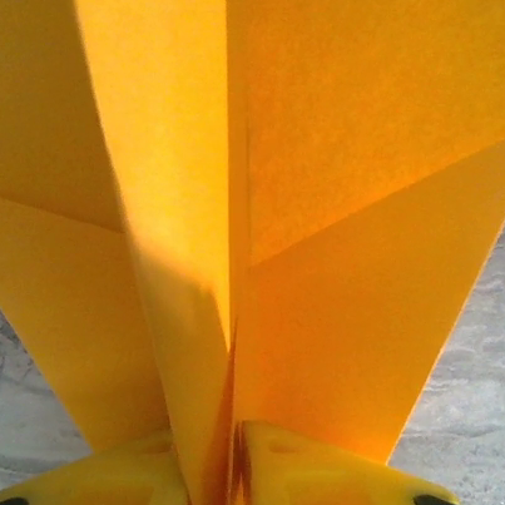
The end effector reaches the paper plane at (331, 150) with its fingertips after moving 18 mm to the right, 54 mm up and 10 mm forward.
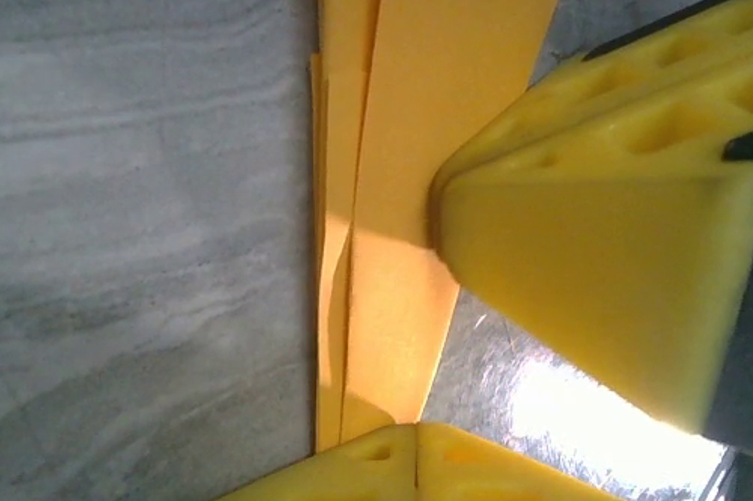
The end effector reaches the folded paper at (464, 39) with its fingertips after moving 7 mm to the right, 61 mm up and 18 mm forward.
